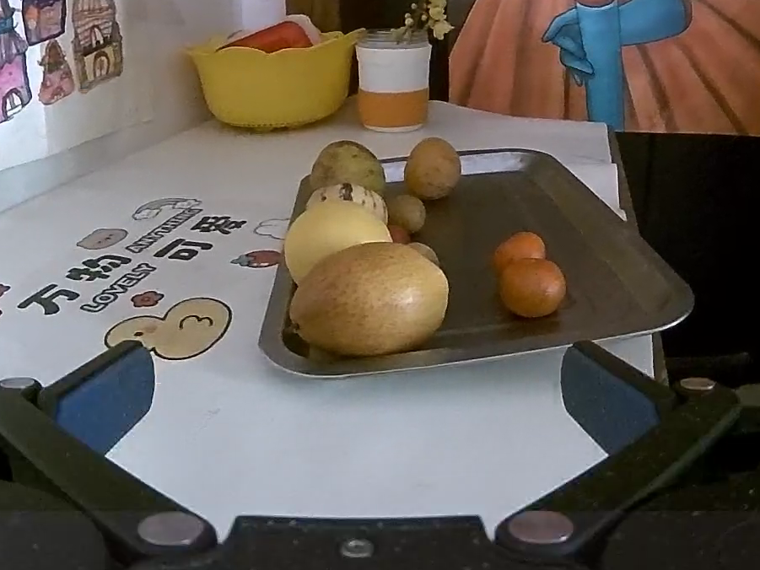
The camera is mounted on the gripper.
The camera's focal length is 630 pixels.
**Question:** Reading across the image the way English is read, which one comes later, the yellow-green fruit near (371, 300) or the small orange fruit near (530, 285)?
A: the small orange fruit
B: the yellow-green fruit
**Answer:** A

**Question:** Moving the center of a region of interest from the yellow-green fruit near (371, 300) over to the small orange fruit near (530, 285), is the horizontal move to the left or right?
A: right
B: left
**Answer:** A

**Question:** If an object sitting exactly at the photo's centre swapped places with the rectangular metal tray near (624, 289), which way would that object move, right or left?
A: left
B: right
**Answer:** B

